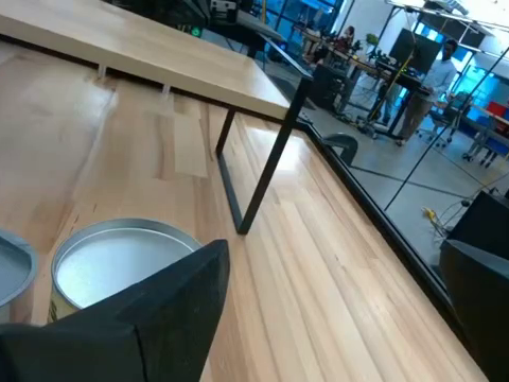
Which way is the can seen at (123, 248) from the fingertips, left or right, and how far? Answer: 10.0 cm to the left
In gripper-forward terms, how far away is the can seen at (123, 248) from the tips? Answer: 5.1 cm
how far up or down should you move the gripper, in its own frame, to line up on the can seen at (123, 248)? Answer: 2.9 cm down
